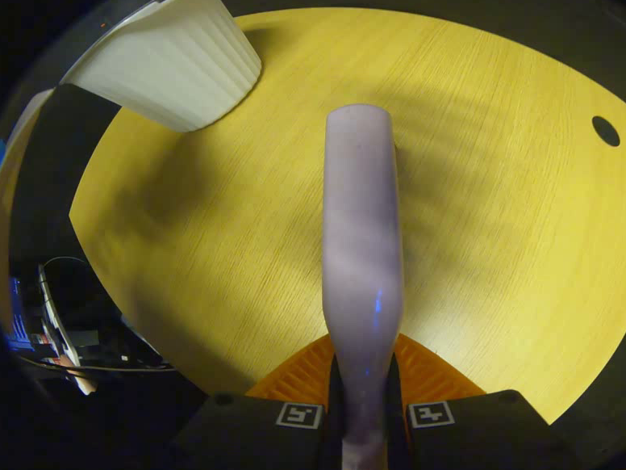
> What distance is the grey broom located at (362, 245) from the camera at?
9 cm
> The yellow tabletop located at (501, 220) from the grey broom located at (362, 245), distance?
13 cm
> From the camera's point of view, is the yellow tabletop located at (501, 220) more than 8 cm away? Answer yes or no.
Yes
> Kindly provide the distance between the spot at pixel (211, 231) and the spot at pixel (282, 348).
13 cm
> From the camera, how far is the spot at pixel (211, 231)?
22 cm
